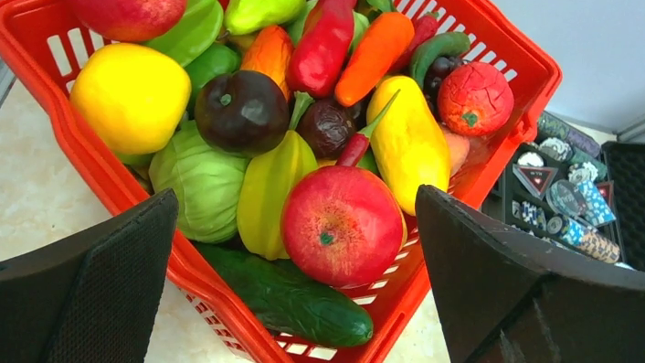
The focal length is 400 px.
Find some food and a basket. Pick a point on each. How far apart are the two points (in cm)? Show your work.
Food: at (476, 93), depth ≈ 33.5 cm
Basket: at (35, 31), depth ≈ 26.8 cm
Difference across the image ≈ 33.4 cm
Depth difference = 33.5 - 26.8 = 6.7 cm
Distance = √(difference across the image² + depth difference²) = √(33.4² + 6.7²) = 34.1 cm
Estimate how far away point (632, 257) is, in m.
0.601
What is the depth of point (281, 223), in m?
0.241
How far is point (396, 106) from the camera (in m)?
0.319
